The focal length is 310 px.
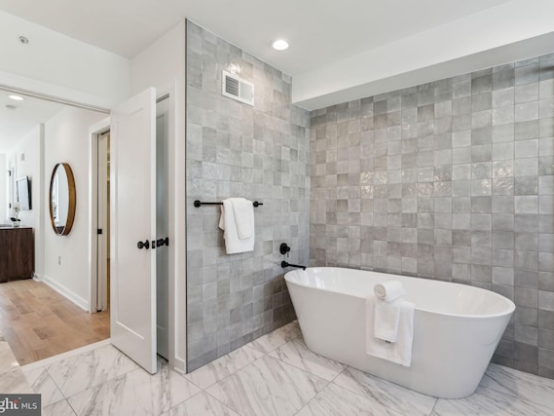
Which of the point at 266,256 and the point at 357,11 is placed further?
the point at 266,256

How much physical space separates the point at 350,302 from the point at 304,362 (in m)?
0.63

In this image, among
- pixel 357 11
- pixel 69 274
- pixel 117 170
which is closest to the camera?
pixel 357 11

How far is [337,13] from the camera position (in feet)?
7.03

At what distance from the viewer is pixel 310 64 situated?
2912mm

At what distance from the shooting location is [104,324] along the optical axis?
318cm

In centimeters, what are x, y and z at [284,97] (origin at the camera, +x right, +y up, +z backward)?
(8, 110, -310)

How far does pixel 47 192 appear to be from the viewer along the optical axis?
15.6ft

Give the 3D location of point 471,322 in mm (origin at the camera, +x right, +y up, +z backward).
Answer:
(1126, -663, -1768)

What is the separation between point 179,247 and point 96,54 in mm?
1746

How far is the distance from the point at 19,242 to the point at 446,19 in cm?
634

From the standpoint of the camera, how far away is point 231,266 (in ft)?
8.49

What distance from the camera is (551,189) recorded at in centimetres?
208

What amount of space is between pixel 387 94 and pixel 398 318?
1990 mm

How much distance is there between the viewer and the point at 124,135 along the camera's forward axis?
2.50 m

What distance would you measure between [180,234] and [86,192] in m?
2.07

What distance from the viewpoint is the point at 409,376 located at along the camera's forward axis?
202cm

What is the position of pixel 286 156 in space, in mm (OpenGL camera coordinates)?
(100, 516, -3106)

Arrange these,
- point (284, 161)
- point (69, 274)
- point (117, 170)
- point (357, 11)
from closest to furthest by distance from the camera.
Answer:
point (357, 11) → point (117, 170) → point (284, 161) → point (69, 274)

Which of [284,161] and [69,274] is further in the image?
[69,274]

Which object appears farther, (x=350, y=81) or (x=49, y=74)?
(x=350, y=81)

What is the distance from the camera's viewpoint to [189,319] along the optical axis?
7.51 ft

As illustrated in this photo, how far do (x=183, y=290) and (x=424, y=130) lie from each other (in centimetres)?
237
